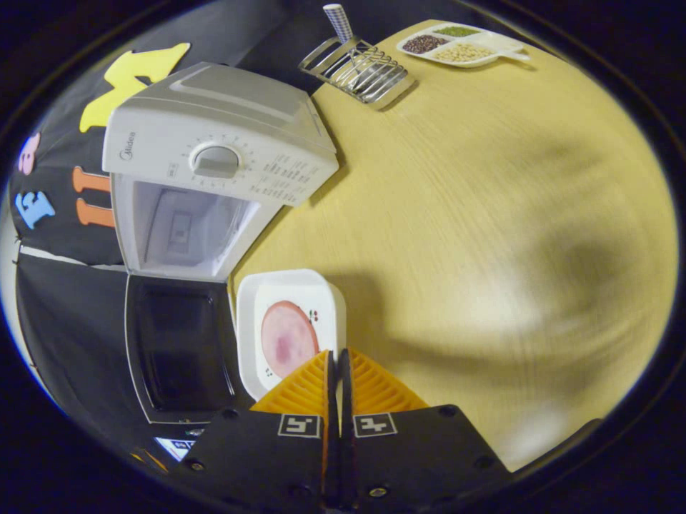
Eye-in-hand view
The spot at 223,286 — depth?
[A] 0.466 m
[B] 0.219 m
A
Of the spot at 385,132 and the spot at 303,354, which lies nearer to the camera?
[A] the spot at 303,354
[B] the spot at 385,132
A
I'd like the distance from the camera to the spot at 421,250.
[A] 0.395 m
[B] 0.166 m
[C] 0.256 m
B
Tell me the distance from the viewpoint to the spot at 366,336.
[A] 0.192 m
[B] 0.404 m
A
